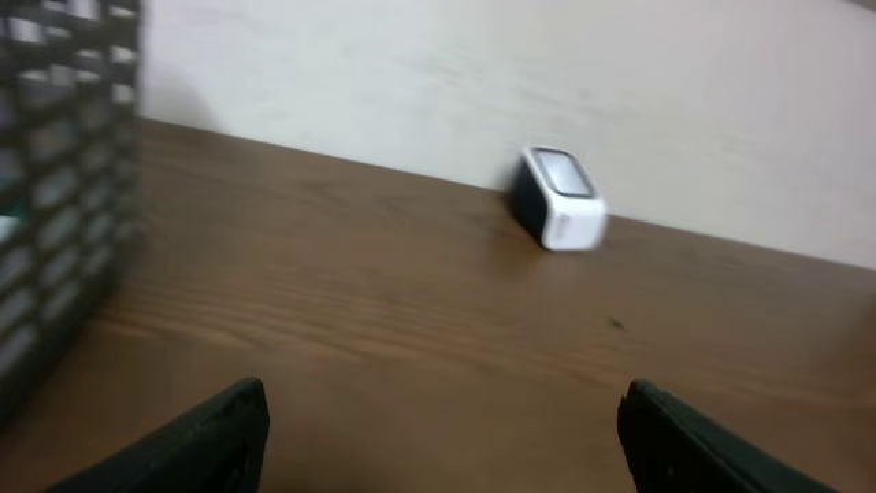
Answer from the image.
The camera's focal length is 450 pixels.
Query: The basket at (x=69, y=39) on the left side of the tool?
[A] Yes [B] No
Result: A
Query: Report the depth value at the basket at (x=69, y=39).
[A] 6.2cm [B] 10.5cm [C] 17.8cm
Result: C
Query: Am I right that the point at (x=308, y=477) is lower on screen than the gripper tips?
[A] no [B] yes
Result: B
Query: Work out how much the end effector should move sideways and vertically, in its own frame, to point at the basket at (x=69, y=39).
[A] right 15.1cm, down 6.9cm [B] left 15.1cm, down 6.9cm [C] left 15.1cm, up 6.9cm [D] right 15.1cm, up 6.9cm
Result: C
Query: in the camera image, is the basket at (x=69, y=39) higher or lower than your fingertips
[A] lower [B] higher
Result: B
